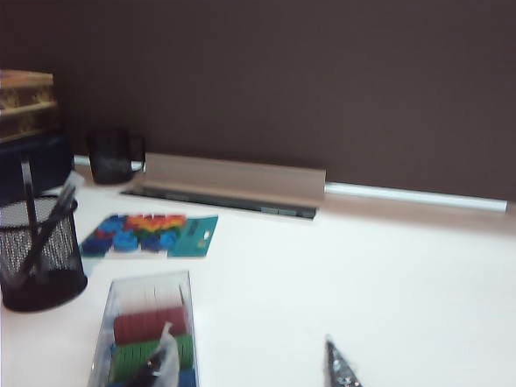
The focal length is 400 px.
> How far should the hand move laterally to line up with the pen container located at (39,283)? A rough figure will do.
Left by 247mm
> How much approach distance remains between the fingertips and the pen container located at (39,283)? A rough figure will do.
About 233mm
